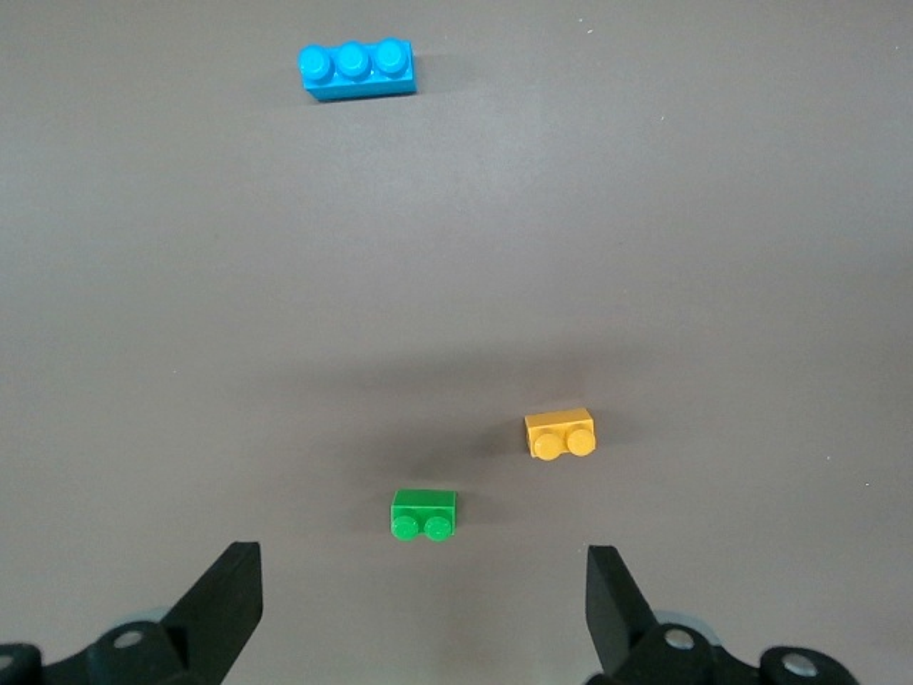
To place a caption next to the yellow block at pixel <557, 434> outside the gap between the yellow block at pixel <557, 434> and the gripper, should it sit to the right or left of the yellow block at pixel <557, 434>?
right
If the blue brick at pixel <353, 70> and the yellow block at pixel <557, 434> swapped places, which way would the blue brick at pixel <353, 70> have to move across the image, left or right?
right
From the camera's view, to which side is the gripper displaced from the blue brick at pixel <353, 70>, right or left?
right
